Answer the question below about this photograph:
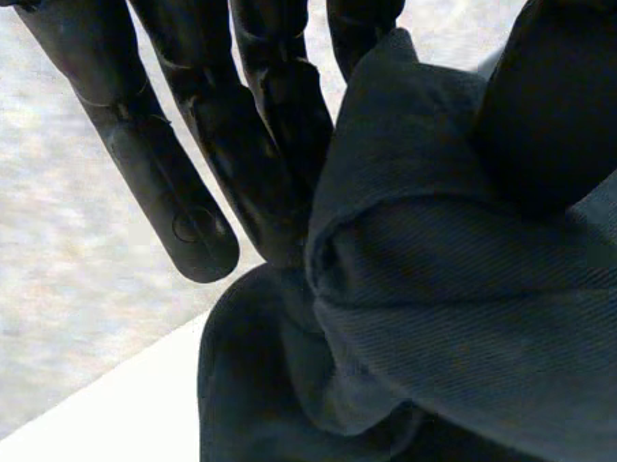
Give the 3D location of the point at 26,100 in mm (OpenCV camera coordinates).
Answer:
(-294, -136, 593)

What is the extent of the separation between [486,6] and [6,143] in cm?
71.6

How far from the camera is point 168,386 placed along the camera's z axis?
0.529 metres

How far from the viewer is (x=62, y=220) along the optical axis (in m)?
0.613

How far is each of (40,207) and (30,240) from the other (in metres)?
0.037

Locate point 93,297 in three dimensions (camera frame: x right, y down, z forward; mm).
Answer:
(-247, 78, 631)

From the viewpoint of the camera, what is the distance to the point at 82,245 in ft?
2.045

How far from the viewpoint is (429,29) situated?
81.9 centimetres

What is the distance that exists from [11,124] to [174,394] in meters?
0.331

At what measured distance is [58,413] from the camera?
599 millimetres

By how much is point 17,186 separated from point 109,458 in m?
0.312

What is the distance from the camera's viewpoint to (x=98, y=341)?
0.636m

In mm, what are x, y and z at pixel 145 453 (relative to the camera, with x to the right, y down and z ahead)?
(-132, 181, 431)

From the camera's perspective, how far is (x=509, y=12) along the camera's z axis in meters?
0.891

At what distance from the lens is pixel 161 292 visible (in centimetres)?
66.5

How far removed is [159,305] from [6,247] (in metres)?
0.173

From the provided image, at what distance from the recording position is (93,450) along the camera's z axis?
18.69 inches
